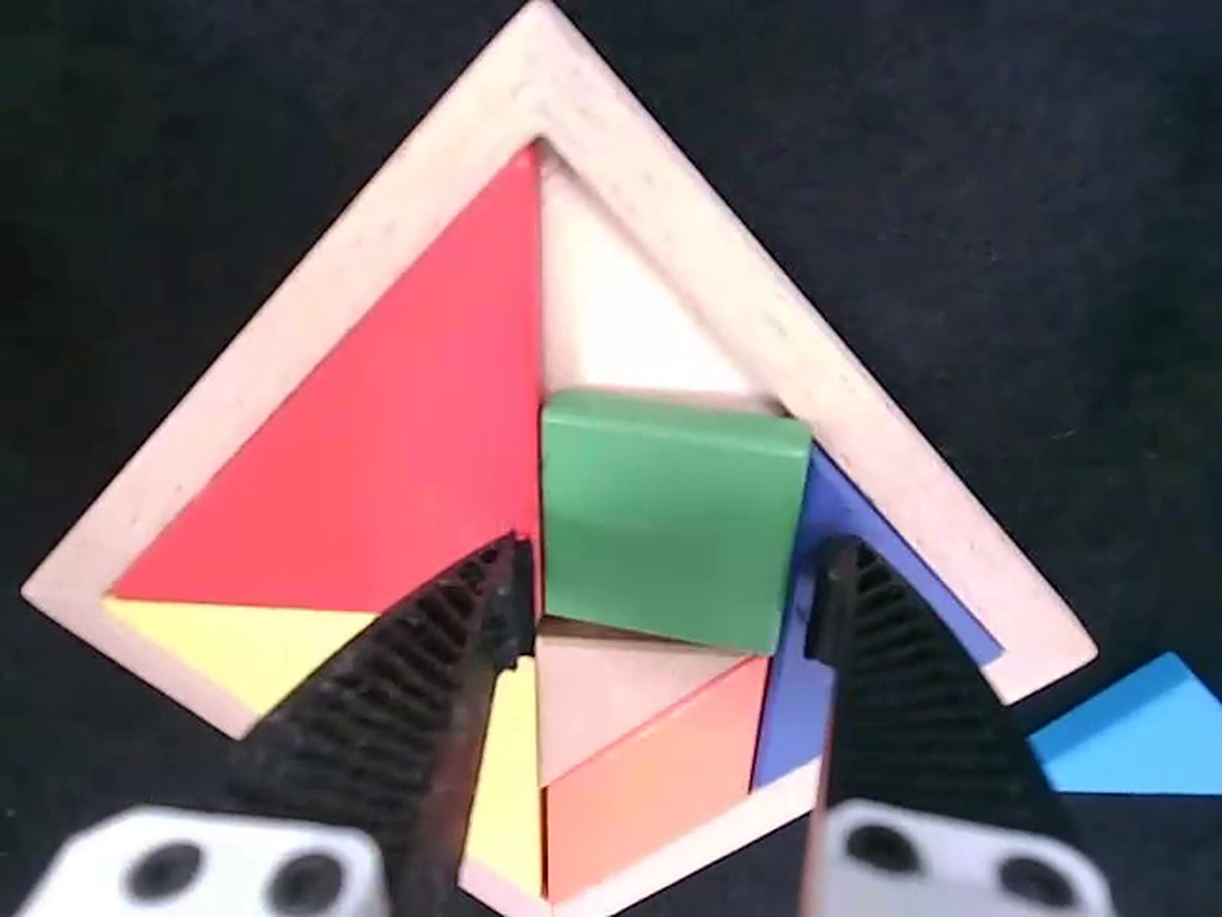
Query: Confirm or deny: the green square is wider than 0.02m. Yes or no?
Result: yes
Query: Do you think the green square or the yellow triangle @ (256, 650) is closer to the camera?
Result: green square
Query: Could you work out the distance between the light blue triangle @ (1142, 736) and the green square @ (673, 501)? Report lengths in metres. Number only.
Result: 0.095
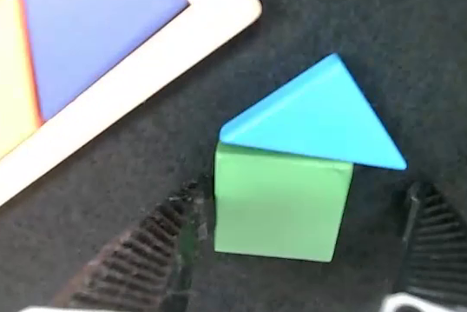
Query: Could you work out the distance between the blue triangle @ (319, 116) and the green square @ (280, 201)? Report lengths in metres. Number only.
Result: 0.030
